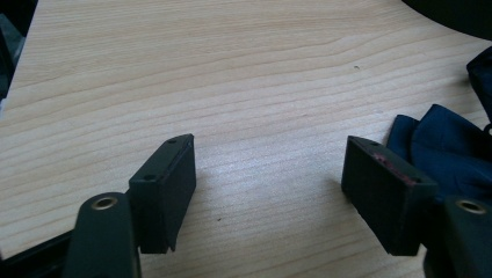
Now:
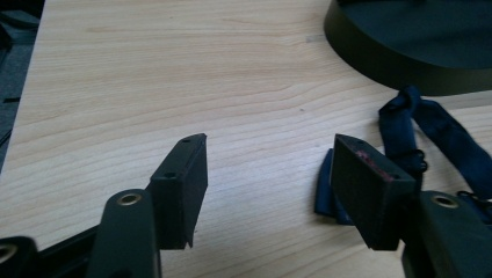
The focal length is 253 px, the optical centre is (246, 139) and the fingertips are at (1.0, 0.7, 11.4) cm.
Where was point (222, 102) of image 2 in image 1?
[253, 59]
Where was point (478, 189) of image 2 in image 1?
out of view
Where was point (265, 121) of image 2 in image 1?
[308, 80]
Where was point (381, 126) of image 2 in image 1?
[472, 85]
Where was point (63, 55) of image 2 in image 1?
[68, 9]
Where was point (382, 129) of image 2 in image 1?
[475, 89]
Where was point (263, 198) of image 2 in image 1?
[310, 178]
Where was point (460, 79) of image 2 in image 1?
out of view
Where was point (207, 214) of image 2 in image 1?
[234, 198]
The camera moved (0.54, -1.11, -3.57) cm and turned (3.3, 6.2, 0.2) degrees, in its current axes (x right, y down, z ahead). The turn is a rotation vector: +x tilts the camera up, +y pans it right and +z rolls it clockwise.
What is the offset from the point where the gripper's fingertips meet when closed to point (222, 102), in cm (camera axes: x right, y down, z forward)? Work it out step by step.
Match in image 1: (253, 59)
Lens distortion: small
Without the rotation = (253, 59) rotated by (-3.3, -6.2, -0.2) degrees = (225, 75)
Shift in y = 75 - 102 = -27 px
Pixels from centre = 75 - 139 = -64 px
Depth = (focal length * move down - pixels from centre * move ahead) / shift = (253 * (-1.11) - (-64) * (-3.57)) / (-27) = (-280.83 - 228.48) / (-27) = -509.31 / (-27) = 18.9 cm
Right of the camera = (x - centre x) * depth / focal length = (222 - 246) * 18.9 / 253 = -1.8 cm
Down from the camera = (y - centre y) * depth / focal length = (102 - 139) * 18.9 / 253 = -2.8 cm
From the fingertips = (right, down, depth) - fingertips = (-1.8, -2.8, 18.9) - (1.0, 0.7, 11.4) = (-2.8, -3.5, 7.5) cm
Between the fingers? no
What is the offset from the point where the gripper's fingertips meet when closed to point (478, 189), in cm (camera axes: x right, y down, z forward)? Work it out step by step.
Match in image 1: out of view, so can't triangulate
Depth ≈ 13.3 cm
Right of the camera ≈ 12.4 cm
Down from the camera ≈ 2.7 cm
From the fingertips = (right, down, depth) - fingertips = (12.4, 2.7, 13.3) - (1.0, 0.7, 11.4) = (11.4, 2.0, 1.9) cm
Between the fingers? no
